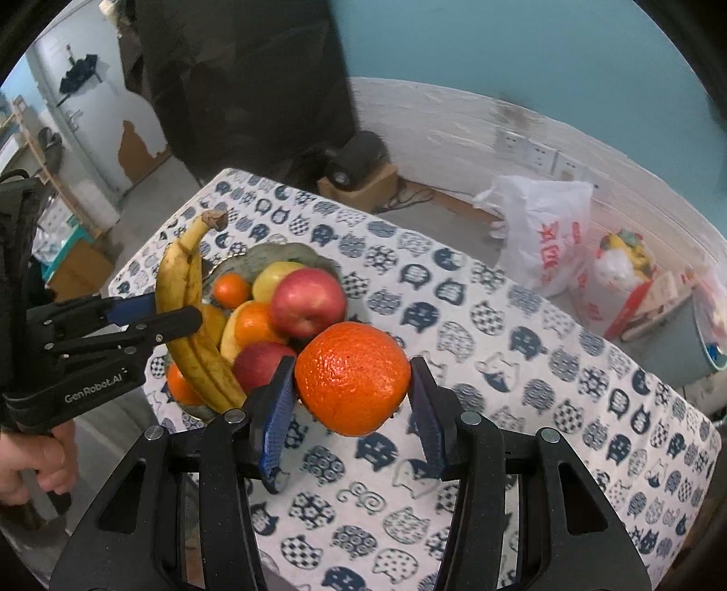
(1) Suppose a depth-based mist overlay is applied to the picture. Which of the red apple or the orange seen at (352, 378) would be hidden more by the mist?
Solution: the red apple
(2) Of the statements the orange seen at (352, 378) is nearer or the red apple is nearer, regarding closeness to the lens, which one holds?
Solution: the orange is nearer
